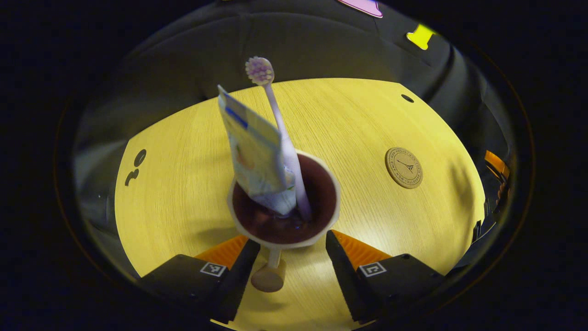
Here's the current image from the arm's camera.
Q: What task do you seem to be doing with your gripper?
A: You seem to be reaching for the cup that holds a toothbrush and a tube, perhaps to grasp or move it.
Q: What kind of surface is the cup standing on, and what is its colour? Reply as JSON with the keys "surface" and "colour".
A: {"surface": "wooden table", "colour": "light yellow"}
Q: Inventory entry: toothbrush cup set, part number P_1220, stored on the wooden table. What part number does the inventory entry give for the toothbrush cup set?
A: The part number given for the toothbrush cup set is P_1220.
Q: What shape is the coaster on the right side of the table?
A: Round, like a disc
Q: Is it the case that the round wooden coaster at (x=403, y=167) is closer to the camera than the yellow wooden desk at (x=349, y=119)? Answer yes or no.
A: yes
